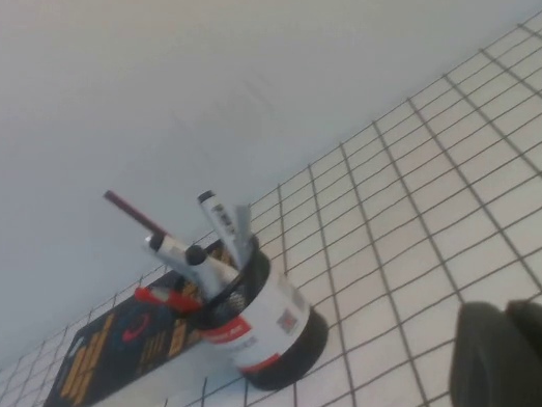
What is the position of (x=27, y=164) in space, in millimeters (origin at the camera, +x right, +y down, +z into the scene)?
(-312, -50, 804)

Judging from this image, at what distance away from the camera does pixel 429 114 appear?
0.681 meters

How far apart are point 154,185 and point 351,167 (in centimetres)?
26.8

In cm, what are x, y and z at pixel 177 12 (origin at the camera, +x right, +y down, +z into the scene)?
(-10.5, -21.4, 71.4)

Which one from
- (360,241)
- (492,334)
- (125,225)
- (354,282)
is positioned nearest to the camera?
(492,334)

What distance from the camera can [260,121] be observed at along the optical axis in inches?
30.46

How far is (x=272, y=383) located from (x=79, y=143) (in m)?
0.446

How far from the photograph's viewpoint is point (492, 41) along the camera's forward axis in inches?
28.46

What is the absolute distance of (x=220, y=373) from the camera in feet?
1.821

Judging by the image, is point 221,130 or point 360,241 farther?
point 221,130

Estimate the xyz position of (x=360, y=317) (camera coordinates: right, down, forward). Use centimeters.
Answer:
(7.0, 8.9, 49.1)

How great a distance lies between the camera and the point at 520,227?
45.2cm

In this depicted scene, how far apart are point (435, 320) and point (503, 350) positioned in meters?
0.358

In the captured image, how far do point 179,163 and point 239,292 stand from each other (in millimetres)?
383

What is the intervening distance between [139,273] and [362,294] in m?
0.452

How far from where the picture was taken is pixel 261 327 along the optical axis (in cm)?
46.2

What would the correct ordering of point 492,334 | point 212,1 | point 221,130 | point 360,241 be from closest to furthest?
point 492,334 < point 360,241 < point 212,1 < point 221,130

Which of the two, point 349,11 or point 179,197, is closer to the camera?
point 349,11

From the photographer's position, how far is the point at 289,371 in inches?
18.77

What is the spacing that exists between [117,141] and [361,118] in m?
0.304

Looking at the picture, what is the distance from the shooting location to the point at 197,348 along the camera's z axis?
1.803 ft

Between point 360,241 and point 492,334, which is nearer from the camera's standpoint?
point 492,334

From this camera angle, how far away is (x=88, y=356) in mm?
686
